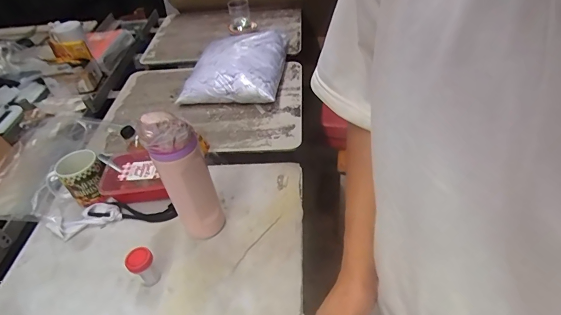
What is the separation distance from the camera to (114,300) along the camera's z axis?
632 millimetres

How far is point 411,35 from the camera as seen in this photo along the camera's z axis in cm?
26.9

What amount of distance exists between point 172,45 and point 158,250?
34.75 inches

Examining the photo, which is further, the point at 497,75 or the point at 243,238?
the point at 243,238

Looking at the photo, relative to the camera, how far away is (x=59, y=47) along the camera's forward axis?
3.689 ft

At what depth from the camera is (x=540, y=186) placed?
213 millimetres

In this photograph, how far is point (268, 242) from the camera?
0.69 meters

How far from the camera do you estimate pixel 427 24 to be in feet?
0.84

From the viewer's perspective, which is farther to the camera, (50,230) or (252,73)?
(252,73)

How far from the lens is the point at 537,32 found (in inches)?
7.68

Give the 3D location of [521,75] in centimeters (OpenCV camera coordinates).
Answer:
(13.4, -4.6, 20.8)

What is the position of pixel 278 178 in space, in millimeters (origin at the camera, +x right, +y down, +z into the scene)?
(-4, 45, 803)

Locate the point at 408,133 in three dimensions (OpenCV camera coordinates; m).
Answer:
(0.101, -0.019, 0.292)

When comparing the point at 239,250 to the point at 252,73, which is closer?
the point at 239,250

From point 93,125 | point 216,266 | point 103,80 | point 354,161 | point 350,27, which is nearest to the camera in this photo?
point 350,27

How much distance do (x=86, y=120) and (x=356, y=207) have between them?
0.84 meters

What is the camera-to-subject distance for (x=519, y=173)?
0.22 meters

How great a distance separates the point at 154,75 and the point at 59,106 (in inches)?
11.29

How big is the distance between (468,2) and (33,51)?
147.4 cm

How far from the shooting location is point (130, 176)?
0.77 m

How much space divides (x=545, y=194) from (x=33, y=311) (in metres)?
0.74

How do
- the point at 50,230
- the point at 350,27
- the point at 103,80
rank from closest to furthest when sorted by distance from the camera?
1. the point at 350,27
2. the point at 50,230
3. the point at 103,80

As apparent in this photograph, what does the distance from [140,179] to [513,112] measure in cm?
70.3
